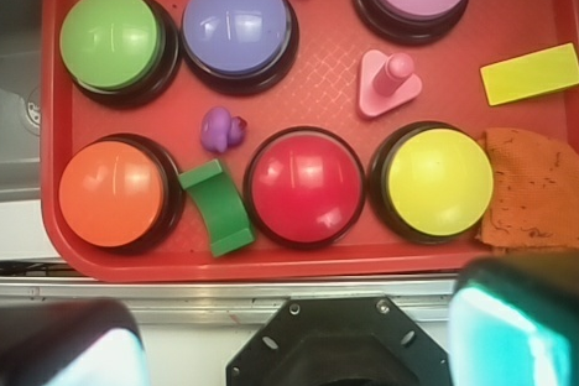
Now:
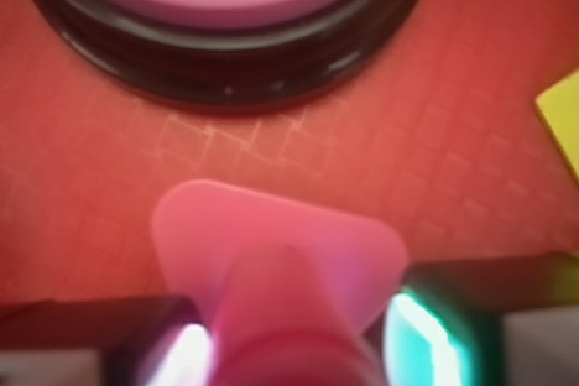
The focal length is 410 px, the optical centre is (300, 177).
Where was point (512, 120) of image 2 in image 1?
[475, 70]
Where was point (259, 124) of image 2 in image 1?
[400, 46]
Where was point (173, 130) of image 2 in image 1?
[377, 40]
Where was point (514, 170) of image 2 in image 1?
[470, 84]
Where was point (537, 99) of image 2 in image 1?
[481, 68]
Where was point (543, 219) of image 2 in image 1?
[475, 102]
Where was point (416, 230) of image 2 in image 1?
[435, 90]
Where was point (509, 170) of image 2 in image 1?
[469, 84]
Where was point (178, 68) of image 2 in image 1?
[391, 22]
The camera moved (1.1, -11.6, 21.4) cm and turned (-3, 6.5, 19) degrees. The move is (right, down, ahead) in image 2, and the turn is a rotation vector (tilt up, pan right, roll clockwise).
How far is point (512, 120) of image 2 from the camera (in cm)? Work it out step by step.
In image 1: (475, 70)
Lens distortion: small
With the camera's turn undone = (475, 70) rotated by (3, -6.5, -19) degrees = (379, 8)
Shift in x = 379 - 512 = -133 px
Pixels from centre = 379 - 300 = 79 px
Depth = (focal length × move right - pixels from centre × move ahead) / shift = (410 × 1.1 - 79 × 21.4) / (-133) = (451 - 1690.6) / (-133) = -1239.6 / (-133) = 9.3 cm
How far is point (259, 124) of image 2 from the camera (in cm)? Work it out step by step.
In image 1: (400, 46)
Lens distortion: small
With the camera's turn undone = (400, 46) rotated by (3, -6.5, -19) degrees = (303, 6)
Shift in y = 6 - 124 = -118 px
Pixels from centre = 6 - 177 = -171 px
Depth = (focal length × move down - pixels from centre × move ahead) / shift = (410 × (-11.6) - (-171) × 21.4) / (-118) = (-4756 - (-3659.4)) / (-118) = -1096.6 / (-118) = 9.3 cm
